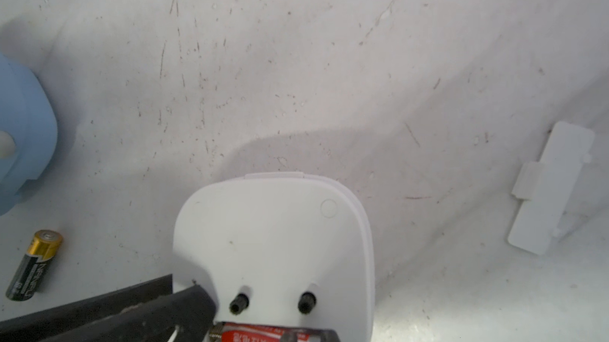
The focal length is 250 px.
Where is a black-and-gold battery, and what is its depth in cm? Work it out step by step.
Position in the image: (47, 239)
Endpoints: (17, 300), (51, 230)
Span in the image = √((51 − 17)² + (300 − 230)²) = 78 px
Physical span ≈ 5.1 cm
Depth = focal length × physical span ÷ span in the image = 250 × 5.1 ÷ 78 = 16.3 cm
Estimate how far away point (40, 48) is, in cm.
17.8
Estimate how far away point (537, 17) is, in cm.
11.9
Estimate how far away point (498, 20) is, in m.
0.123
